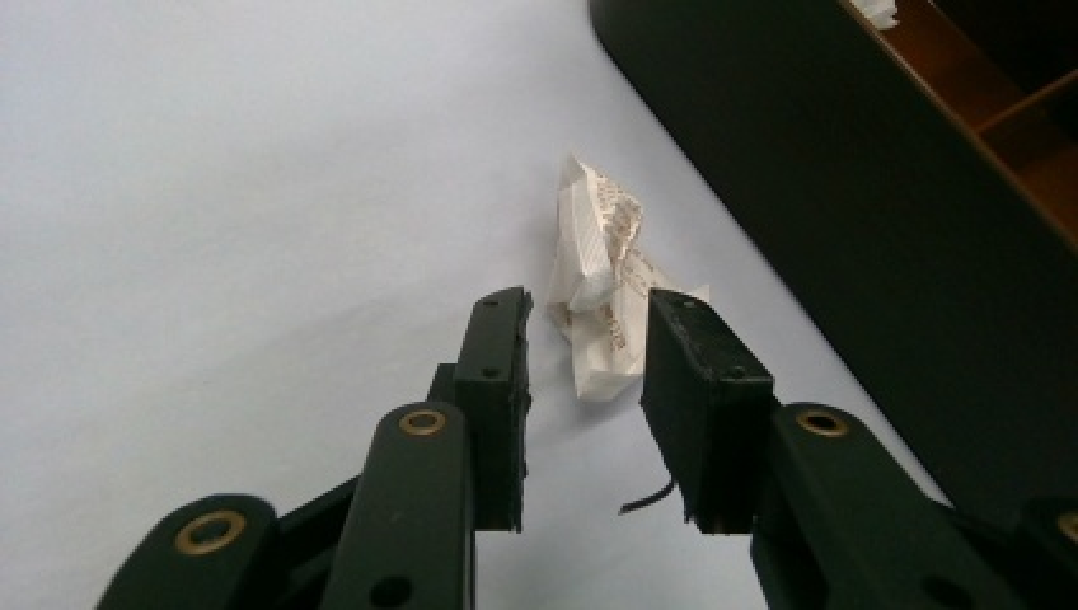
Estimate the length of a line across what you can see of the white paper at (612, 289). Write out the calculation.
Physical span ≈ 4.7 cm
Opposite edges: (601, 399), (623, 192)
Span in pixels = sqrt((623 - 601)^2 + (399 - 192)^2) = 208 px
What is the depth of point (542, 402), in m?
0.13
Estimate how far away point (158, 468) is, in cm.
11.7
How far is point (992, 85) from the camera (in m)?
0.19
